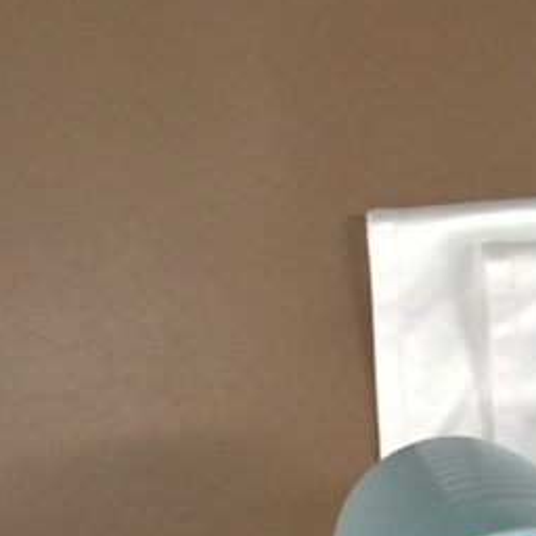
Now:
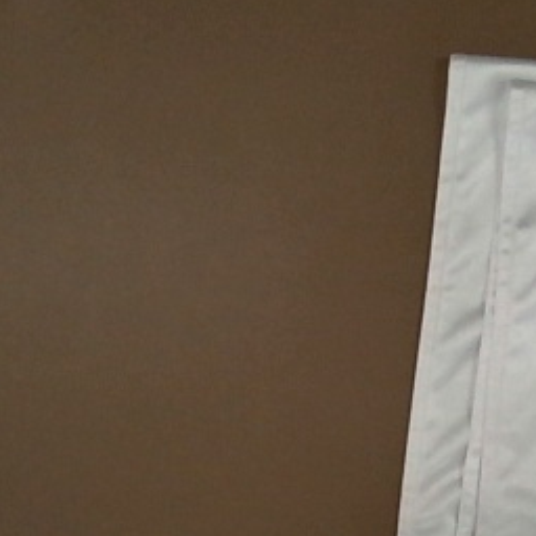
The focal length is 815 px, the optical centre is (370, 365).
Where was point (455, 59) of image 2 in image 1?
[375, 220]
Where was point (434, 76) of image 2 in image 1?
[344, 249]
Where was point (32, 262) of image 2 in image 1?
out of view
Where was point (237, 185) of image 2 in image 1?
[21, 496]
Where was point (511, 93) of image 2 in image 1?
[487, 261]
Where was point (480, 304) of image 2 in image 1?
out of view
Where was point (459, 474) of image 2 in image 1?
out of view
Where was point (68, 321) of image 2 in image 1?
out of view
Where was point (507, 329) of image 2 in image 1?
out of view
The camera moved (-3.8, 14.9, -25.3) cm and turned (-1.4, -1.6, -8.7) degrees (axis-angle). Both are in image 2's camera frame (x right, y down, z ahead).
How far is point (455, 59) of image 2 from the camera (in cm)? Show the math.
Same point in image 1: (375, 220)
Lens distortion: small
Without the rotation = (375, 220) rotated by (1.4, 1.6, 8.7) degrees = (421, 203)
Parallax in y = 203 − 59 = 144 px
Pixels from centre = 203 − 365 = -162 px
Depth = (focal length × move down − pixels from centre × move ahead) ÷ parallax = (815 × 14.9 − (-162) × (-25.3)) ÷ 144 = (12143.5 − 4098.6) ÷ 144 = 8044.9 ÷ 144 = 55.9 cm
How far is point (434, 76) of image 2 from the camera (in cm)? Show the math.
Same point in image 1: (344, 249)
Lens distortion: small
Without the rotation = (344, 249) rotated by (1.4, 1.6, 8.7) degrees = (386, 228)
Parallax in y = 228 − 76 = 152 px
Pixels from centre = 228 − 365 = -137 px
Depth = (focal length × move down − pixels from centre × move ahead) ÷ parallax = (815 × 14.9 − (-137) × (-25.3)) ÷ 152 = (12143.5 − 3466.1) ÷ 152 = 8677.4 ÷ 152 = 57.1 cm
